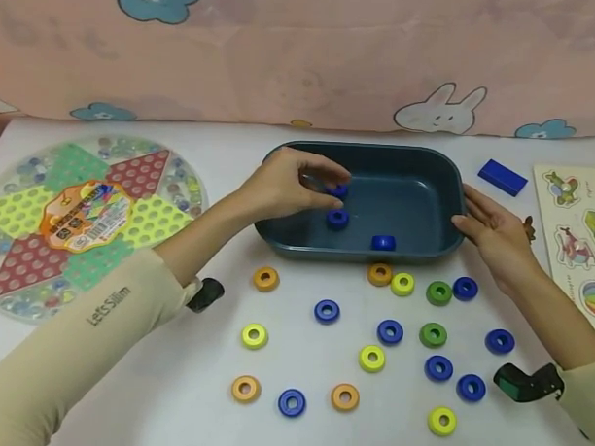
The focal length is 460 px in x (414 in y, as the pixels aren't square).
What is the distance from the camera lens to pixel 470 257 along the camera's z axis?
1.862 ft

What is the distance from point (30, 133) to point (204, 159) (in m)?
0.26

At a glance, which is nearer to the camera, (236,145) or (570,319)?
(570,319)

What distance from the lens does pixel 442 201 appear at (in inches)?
23.17

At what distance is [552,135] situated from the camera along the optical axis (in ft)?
2.07

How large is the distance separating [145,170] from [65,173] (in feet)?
0.34

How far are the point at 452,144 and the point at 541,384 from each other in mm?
365

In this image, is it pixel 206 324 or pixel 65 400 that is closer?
pixel 65 400

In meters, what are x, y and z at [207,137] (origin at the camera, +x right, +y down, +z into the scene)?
(-0.127, -0.136, 0.658)

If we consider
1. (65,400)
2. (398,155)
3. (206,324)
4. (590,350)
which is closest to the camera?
(65,400)

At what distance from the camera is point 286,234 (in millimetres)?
591

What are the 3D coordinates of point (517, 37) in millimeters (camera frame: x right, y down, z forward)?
(251, -235, 486)

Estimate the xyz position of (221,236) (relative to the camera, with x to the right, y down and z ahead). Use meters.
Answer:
(-0.068, 0.012, 0.427)

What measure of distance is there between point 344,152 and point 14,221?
42.1cm

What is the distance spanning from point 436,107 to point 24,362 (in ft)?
1.67

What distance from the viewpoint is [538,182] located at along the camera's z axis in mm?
609

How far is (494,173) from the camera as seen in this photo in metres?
0.61

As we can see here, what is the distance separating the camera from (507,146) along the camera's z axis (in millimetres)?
640

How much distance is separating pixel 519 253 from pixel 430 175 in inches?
7.52

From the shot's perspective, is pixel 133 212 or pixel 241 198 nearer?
pixel 241 198

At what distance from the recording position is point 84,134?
0.67m

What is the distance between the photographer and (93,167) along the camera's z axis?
63.4 centimetres

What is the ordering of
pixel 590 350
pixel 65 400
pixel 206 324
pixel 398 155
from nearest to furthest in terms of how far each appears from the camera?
pixel 65 400, pixel 590 350, pixel 206 324, pixel 398 155
